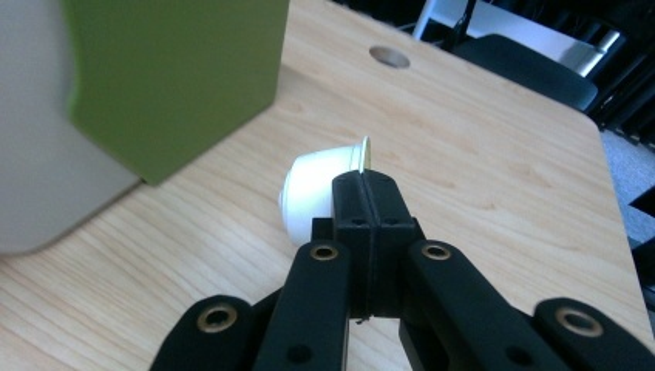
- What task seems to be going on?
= Picking up a small capsule
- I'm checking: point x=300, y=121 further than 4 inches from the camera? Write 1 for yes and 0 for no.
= 1
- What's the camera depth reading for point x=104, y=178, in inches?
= 6.4
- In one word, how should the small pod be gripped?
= Gently
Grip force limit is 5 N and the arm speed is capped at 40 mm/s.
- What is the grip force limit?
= The grip force limit is 5 N.
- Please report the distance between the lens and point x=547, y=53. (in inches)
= 57.7
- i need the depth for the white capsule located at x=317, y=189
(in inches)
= 5.3
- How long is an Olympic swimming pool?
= An Olympic swimming pool is 50 metres long.
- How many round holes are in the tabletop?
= There is one round hole in the tabletop.
